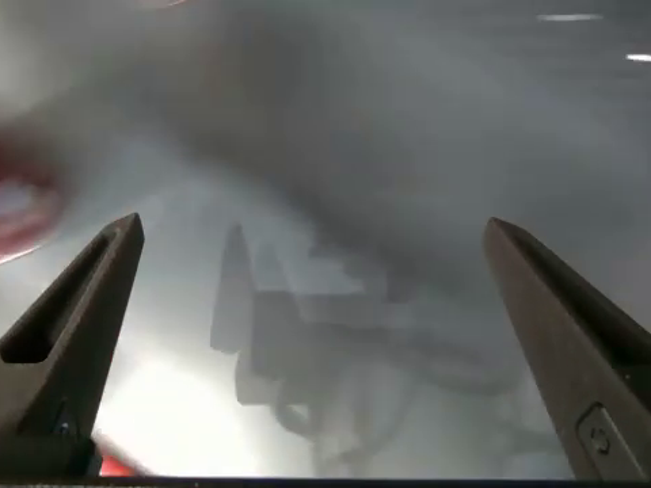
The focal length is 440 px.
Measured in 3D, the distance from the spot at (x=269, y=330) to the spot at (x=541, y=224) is 17.7 centimeters.
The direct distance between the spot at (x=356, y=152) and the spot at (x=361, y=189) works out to 2.5 centimeters.
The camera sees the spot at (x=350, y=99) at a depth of 28.9 centimeters.
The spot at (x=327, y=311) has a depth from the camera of 24.2 centimeters.
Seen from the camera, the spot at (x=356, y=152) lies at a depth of 27.8 centimeters.
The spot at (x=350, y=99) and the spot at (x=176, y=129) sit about 11.2 centimeters from each other.
